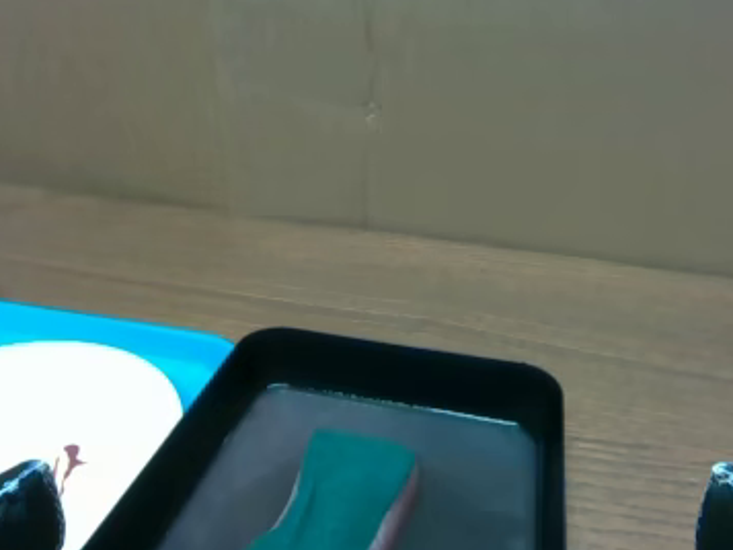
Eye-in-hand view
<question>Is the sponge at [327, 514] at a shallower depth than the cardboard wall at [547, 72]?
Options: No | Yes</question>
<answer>Yes</answer>
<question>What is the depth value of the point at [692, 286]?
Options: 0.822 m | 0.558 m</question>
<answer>0.558 m</answer>
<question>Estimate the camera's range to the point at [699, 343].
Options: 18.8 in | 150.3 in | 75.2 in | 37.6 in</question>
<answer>18.8 in</answer>
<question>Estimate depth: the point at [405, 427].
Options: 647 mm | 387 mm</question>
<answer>387 mm</answer>
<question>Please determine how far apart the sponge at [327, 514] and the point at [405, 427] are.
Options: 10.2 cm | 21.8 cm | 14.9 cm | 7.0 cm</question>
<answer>10.2 cm</answer>
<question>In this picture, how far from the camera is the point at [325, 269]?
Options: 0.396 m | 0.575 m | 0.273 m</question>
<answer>0.575 m</answer>
